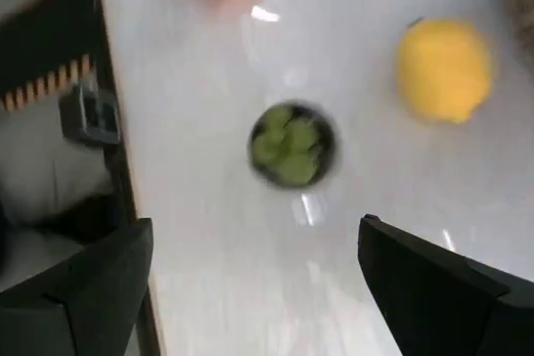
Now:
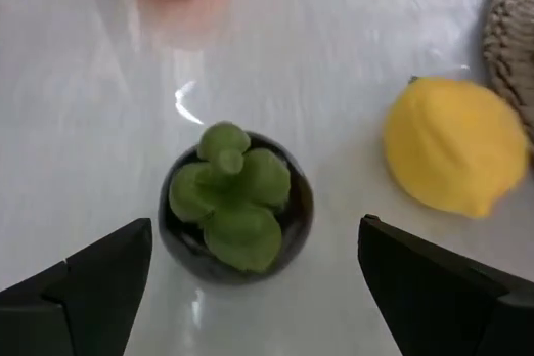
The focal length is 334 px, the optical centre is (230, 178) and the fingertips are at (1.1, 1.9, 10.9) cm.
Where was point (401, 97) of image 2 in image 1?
[403, 40]
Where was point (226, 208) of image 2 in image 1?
[280, 155]
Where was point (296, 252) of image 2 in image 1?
[327, 167]
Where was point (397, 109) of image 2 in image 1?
[401, 51]
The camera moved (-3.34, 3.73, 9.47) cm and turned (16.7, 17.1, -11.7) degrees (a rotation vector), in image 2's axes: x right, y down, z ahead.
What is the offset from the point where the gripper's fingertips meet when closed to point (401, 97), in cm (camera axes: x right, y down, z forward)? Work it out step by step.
Same point in image 1: (403, 40)
Lens distortion: small
Without the rotation = (403, 40) rotated by (-16.7, -17.1, 11.7) degrees = (296, 175)
Disparity in x = 296 - 401 = -105 px
Pixels from centre = 296 - 230 = 66 px
Depth = (focal length * move right - pixels from centre * move ahead) / disparity = (334 * (-3.34) - 66 * 9.47) / (-105) = (-1115.56 - 625.02) / (-105) = -1740.58 / (-105) = 16.6 cm
Right of the camera = (x - centre x) * depth / focal length = (401 - 230) * 16.6 / 334 = 8.5 cm
Down from the camera = (y - centre y) * depth / focal length = (97 - 178) * 16.6 / 334 = -4.0 cm
Offset = (right, down, depth) - fingertips = (8.5, -4.0, 16.6) - (1.1, 1.9, 10.9) = (7.4, -5.9, 5.7) cm
Between the fingers? no
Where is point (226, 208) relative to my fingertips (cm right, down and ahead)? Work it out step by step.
Same point in image 1: (280, 155)
Lens distortion: small
Without the rotation = (280, 155) rotated by (-16.7, -17.1, 11.7) degrees = (173, 254)
Disparity in x = 173 - 226 = -53 px
Pixels from centre = 173 - 230 = -57 px
Depth = (focal length * move right - pixels from centre * move ahead) / disparity = (334 * (-3.34) - (-57) * 9.47) / (-53) = (-1115.56 - (-539.79)) / (-53) = -575.77 / (-53) = 10.9 cm
Right of the camera = (x - centre x) * depth / focal length = (226 - 230) * 10.9 / 334 = -0.1 cm
Down from the camera = (y - centre y) * depth / focal length = (208 - 178) * 10.9 / 334 = 1.0 cm
Offset = (right, down, depth) - fingertips = (-0.1, 1.0, 10.9) - (1.1, 1.9, 10.9) = (-1.2, -0.9, 0.0) cm
Between the fingers? yes
